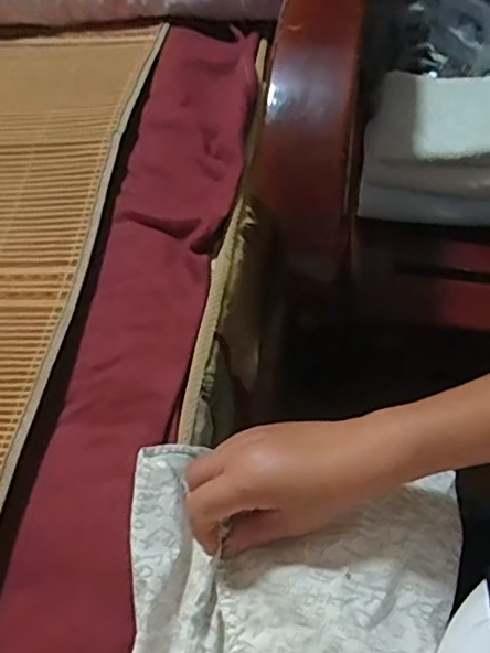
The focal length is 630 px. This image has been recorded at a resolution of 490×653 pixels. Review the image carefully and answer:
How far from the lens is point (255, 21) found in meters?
0.718

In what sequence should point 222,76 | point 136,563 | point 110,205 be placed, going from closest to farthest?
point 136,563, point 110,205, point 222,76

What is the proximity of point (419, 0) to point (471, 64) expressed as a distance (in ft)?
0.349

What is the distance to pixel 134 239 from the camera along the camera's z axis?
57.2 cm

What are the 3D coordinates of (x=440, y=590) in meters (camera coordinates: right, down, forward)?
(0.140, 0.189, 0.418)

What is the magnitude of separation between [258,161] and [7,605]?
36.1 centimetres

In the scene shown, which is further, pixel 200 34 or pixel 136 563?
pixel 200 34

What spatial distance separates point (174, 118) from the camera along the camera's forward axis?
643 mm

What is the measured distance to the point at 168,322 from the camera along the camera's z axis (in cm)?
53.7

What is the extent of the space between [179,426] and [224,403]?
0.209 feet

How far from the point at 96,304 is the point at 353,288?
0.847 ft

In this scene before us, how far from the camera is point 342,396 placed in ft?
2.450

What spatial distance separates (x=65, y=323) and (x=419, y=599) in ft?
1.113

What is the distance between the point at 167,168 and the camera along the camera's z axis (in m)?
0.615

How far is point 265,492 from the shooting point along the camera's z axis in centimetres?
38.9

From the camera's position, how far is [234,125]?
64.0cm

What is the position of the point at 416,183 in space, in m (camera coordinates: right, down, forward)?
(0.187, -0.151, 0.664)

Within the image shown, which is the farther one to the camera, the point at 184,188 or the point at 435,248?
the point at 435,248

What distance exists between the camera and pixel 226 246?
581 millimetres

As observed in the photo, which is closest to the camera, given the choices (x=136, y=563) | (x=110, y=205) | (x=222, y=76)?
(x=136, y=563)

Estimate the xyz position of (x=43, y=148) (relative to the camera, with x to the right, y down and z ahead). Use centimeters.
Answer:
(-18.5, -16.5, 63.7)

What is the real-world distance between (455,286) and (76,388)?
0.396 metres
